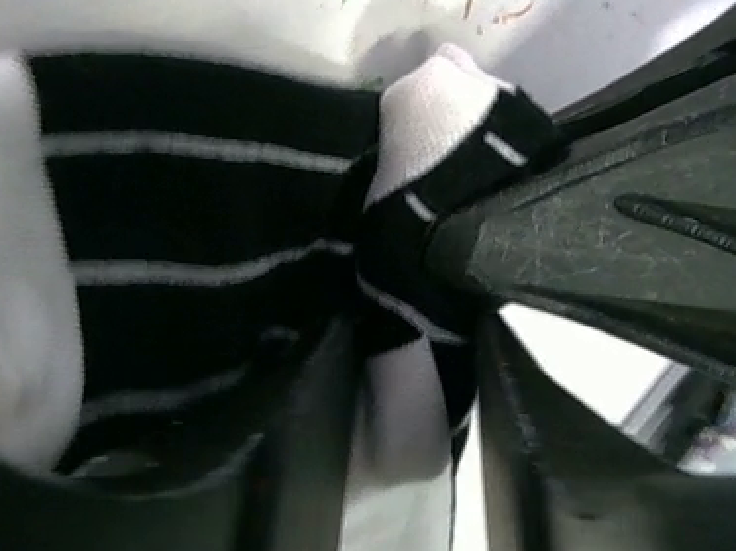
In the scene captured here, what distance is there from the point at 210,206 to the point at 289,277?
0.071ft

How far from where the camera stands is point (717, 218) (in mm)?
127

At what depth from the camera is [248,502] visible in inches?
2.75

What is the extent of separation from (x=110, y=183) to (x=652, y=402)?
313mm

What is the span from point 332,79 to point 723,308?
0.270 ft

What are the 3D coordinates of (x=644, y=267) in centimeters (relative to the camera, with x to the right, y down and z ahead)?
(4.9, -0.1, 13.2)

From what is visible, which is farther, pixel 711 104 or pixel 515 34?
pixel 515 34

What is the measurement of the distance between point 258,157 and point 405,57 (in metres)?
0.039

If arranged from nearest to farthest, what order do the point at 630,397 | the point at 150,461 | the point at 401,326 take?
1. the point at 150,461
2. the point at 401,326
3. the point at 630,397

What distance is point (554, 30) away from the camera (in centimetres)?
17.3

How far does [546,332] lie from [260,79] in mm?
148

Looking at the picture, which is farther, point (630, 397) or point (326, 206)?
point (630, 397)

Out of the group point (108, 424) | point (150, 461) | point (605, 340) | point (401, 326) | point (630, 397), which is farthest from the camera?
point (630, 397)

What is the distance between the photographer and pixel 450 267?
132 mm

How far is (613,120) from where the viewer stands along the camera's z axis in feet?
0.446

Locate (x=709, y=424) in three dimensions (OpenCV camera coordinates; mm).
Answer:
(197, 86, 429)

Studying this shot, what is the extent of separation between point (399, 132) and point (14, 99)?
6.0 centimetres

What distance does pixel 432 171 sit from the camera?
4.98 inches

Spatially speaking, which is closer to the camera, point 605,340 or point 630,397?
point 605,340

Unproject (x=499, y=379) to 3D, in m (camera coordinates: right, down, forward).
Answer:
(0.018, 0.014, 0.105)

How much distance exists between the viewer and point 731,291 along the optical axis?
0.135 metres

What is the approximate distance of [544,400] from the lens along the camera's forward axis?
9.6 cm

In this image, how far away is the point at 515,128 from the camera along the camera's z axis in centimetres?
12.6
